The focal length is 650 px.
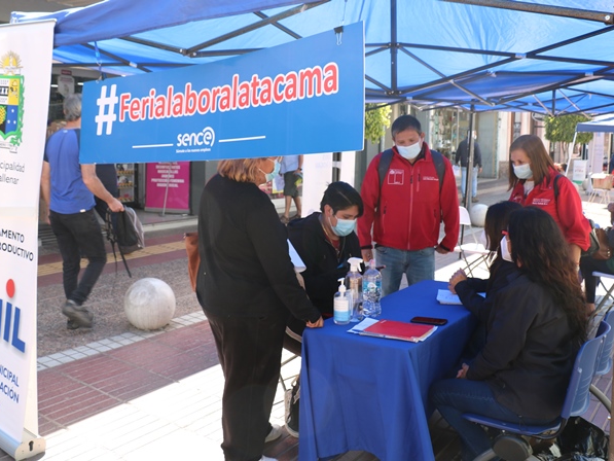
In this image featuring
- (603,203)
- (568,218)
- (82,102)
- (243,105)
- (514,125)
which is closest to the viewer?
(243,105)

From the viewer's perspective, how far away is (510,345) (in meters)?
2.96

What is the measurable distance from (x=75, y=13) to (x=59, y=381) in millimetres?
2660

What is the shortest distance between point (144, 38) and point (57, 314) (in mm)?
2923

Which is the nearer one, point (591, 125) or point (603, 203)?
point (591, 125)

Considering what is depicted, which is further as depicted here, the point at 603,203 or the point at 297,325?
the point at 603,203

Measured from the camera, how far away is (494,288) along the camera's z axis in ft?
10.8

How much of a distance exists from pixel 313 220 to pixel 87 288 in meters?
2.85

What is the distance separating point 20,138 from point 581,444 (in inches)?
134

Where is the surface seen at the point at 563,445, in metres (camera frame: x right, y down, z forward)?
(1.38, 1.15, 3.47)

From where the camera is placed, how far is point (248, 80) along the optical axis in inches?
111

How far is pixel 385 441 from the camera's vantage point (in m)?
3.07

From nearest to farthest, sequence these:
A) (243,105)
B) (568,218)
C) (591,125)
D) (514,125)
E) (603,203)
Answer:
(243,105)
(568,218)
(591,125)
(603,203)
(514,125)

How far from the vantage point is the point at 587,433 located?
341 cm

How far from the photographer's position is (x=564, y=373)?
3.02 metres

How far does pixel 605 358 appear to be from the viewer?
3.53 m

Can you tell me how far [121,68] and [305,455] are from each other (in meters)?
3.57

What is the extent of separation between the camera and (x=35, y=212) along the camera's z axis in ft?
11.1

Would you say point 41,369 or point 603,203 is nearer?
point 41,369

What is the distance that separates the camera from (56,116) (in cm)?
1056

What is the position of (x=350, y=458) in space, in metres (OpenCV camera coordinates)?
(0.24, 1.29, 3.66)

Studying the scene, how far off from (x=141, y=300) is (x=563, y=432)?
3746mm

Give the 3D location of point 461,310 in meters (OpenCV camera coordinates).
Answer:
(0.90, 0.47, 3.78)
